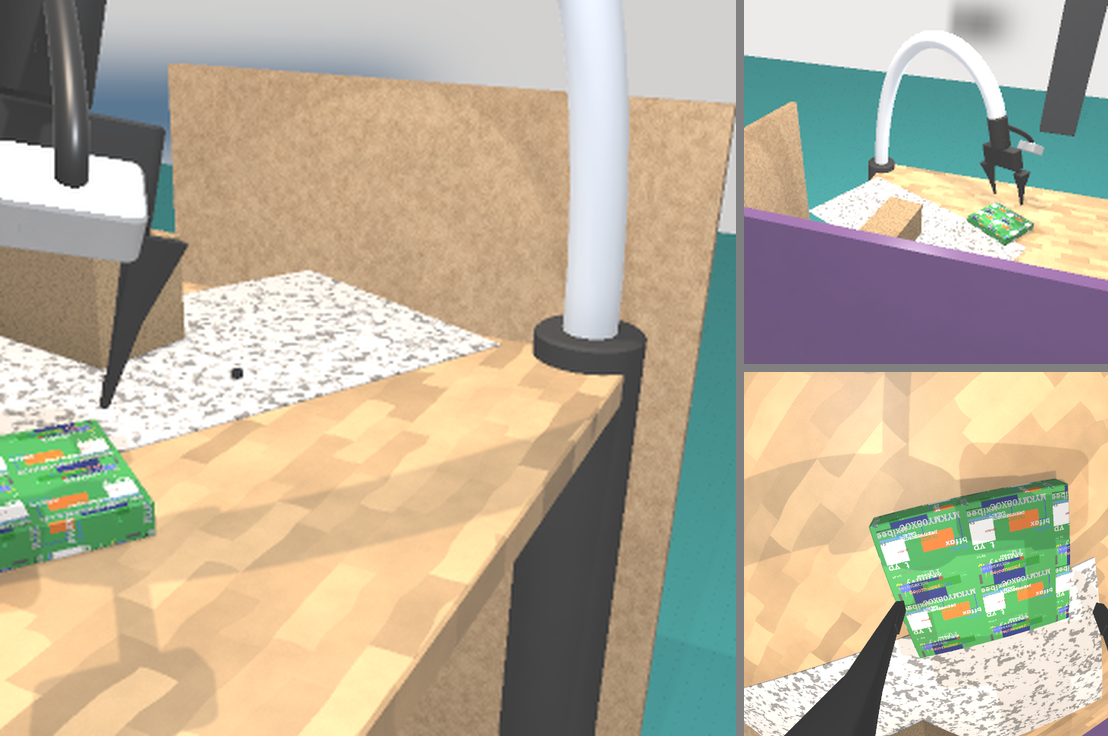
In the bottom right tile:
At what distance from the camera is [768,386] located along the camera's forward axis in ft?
0.483

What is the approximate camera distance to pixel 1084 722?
13.64 inches

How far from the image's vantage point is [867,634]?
9.24 inches

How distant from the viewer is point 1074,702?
1.009ft

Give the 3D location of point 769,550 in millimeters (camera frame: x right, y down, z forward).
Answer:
(-129, -3, 199)

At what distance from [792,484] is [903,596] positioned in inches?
4.50

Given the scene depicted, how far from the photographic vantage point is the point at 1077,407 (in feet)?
0.510

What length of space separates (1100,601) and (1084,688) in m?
0.157

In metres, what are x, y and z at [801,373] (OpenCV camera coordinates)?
(-0.091, -0.120, 0.145)

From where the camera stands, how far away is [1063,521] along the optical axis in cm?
17.0

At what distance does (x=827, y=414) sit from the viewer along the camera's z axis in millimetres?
159

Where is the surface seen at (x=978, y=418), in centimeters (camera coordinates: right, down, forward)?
(3.2, -9.0, 16.2)

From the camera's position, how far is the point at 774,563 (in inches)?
8.02

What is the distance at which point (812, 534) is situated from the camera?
0.195 meters
